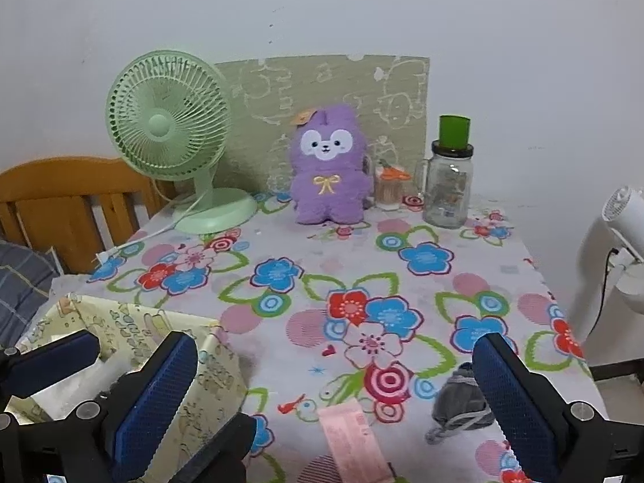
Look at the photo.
Edge to edge, how wide is the purple plush toy? Round it. -> It measures about 5 inches.
Checking: how far is the purple plush toy from my camera right now? Round it. -> I'd say 23 inches.
